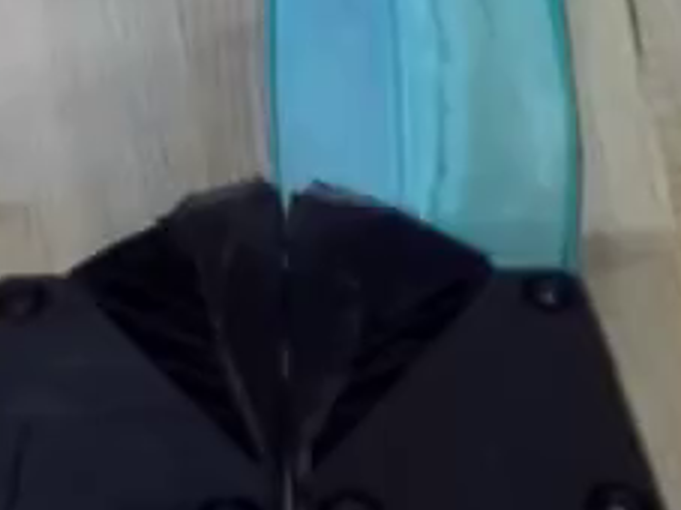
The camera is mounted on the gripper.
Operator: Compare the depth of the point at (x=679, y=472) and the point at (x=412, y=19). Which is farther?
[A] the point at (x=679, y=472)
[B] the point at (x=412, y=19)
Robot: A
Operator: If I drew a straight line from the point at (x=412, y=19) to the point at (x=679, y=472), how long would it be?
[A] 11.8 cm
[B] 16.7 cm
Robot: B
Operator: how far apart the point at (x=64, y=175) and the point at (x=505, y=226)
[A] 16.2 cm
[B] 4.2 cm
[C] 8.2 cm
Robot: A
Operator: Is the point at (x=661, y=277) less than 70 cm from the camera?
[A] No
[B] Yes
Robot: B
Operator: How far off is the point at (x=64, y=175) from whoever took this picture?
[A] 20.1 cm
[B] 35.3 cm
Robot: B
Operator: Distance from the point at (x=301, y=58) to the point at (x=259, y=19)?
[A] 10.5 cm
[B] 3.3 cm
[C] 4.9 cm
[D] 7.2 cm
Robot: C
